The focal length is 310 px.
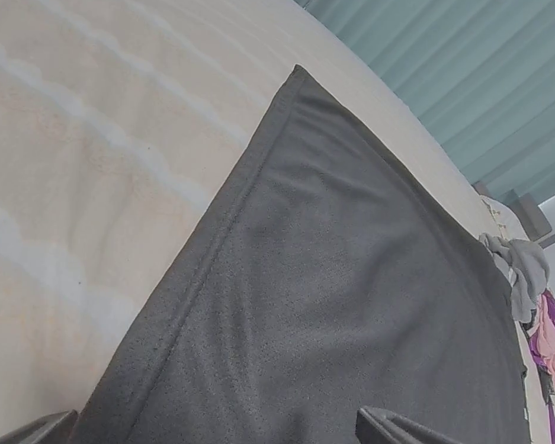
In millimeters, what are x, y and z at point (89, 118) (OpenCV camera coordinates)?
(-90, -55, 133)

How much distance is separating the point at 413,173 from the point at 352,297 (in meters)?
0.41

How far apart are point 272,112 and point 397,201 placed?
176 mm

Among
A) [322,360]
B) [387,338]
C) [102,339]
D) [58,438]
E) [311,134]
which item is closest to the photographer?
[58,438]

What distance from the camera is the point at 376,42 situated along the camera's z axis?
1.42m

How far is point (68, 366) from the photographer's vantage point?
0.07 metres

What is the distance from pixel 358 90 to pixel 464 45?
3.929 feet

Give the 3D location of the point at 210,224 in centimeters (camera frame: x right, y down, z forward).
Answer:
(-3.2, 0.1, 14.5)

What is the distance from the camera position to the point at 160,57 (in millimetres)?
209

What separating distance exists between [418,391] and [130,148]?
9.06 inches

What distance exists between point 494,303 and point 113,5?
62.7 centimetres

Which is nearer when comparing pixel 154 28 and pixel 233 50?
pixel 154 28

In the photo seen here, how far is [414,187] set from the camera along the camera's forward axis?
16.84 inches

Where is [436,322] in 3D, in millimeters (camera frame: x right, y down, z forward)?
(148, 86, 261)

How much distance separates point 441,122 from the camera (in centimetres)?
157.8

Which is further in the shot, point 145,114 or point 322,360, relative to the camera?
point 145,114

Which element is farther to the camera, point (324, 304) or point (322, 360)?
point (324, 304)

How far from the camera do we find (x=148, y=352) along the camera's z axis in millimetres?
91

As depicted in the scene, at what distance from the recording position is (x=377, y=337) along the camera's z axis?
7.16 inches

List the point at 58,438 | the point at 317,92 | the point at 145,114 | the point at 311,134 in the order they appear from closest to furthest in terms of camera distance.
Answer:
the point at 58,438 < the point at 145,114 < the point at 311,134 < the point at 317,92

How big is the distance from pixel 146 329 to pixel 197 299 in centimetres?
2.5

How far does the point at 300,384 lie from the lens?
0.12 m

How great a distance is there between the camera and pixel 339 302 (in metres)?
0.17
